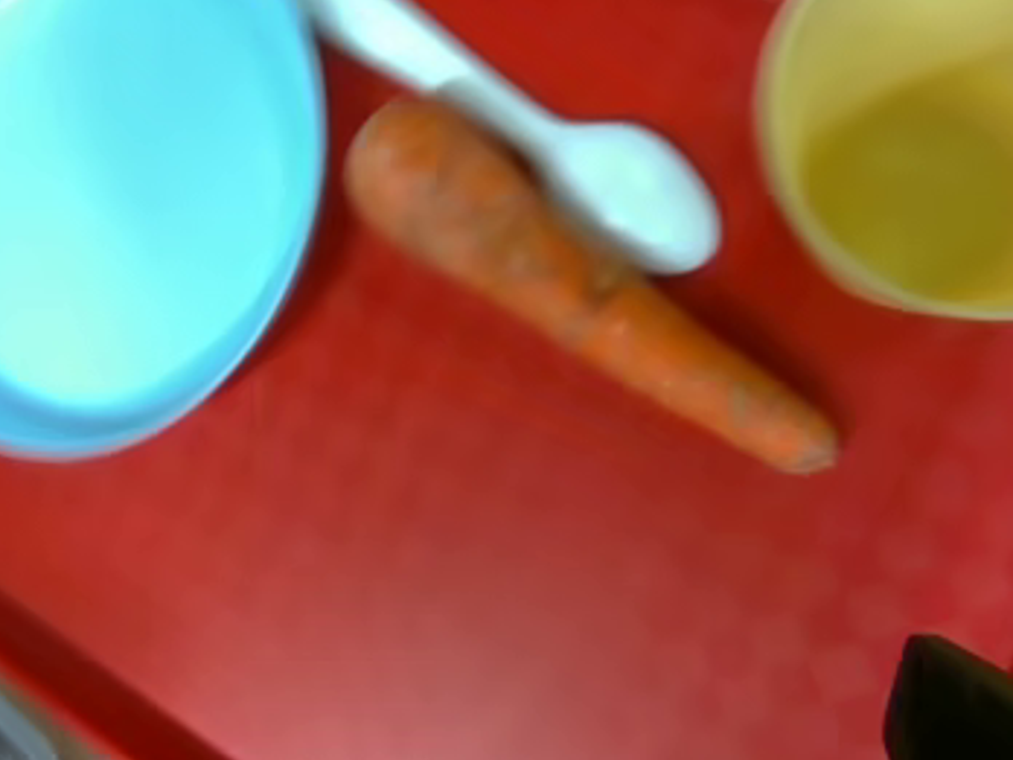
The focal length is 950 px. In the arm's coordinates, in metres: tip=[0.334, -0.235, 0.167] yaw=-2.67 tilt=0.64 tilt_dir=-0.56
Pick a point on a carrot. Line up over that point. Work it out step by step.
Carrot: pixel (441, 190)
Spot straight below the gripper: (662, 527)
Error right in the picture ≈ -0.049 m
Error up in the picture ≈ 0.086 m
Picture right, in the arm's axes = (cos(yaw), sin(yaw)) = (cos(-2.67), sin(-2.67)) = (-0.891, -0.454)
Picture up, in the arm's axes = (-sin(yaw), cos(yaw)) = (0.454, -0.891)
Move = error right * picture right + error up * picture up = -0.049 * (-0.891, -0.454) + 0.086 * (0.454, -0.891) = (0.083, -0.054) m
Goal = tip + move = (0.334, -0.235) + (0.083, -0.054) = (0.417, -0.289) m
Distance to move = sqrt(0.083^2 + (-0.054)^2) = 0.099 m
Lined up before the move (within 0.02 m)? 0.099 >= 0.02, so no
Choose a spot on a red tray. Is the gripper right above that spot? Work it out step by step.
Red tray: pixel (458, 624)
Spot straight below the gripper: (662, 527)
Error right in the picture ≈ -0.058 m
Error up in the picture ≈ -0.030 m
Picture right, in the arm's axes = (cos(yaw), sin(yaw)) = (cos(-2.67), sin(-2.67)) = (-0.891, -0.454)
Picture up, in the arm's axes = (-sin(yaw), cos(yaw)) = (0.454, -0.891)
Move = error right * picture right + error up * picture up = -0.058 * (-0.891, -0.454) + (-0.030) * (0.454, -0.891) = (0.038, 0.053) m
Goal = tip + move = (0.334, -0.235) + (0.038, 0.053) = (0.372, -0.182) m
Distance to move = sqrt(0.038^2 + 0.053^2) = 0.065 m
Lined up (within 0.02 m)? 0.065 >= 0.02, so no
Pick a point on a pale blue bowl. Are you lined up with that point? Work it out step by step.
Pale blue bowl: pixel (82, 187)
Spot straight below the gripper: (662, 527)
Error right in the picture ≈ -0.190 m
Error up in the picture ≈ 0.106 m
Picture right, in the arm's axes = (cos(yaw), sin(yaw)) = (cos(-2.67), sin(-2.67)) = (-0.891, -0.454)
Picture up, in the arm's axes = (-sin(yaw), cos(yaw)) = (0.454, -0.891)
Move = error right * picture right + error up * picture up = -0.190 * (-0.891, -0.454) + 0.106 * (0.454, -0.891) = (0.217, -0.008) m
Goal = tip + move = (0.334, -0.235) + (0.217, -0.008) = (0.551, -0.243) m
Distance to move = sqrt(0.217^2 + (-0.008)^2) = 0.217 m
Lined up (within 0.02 m)? 0.217 >= 0.02, so no
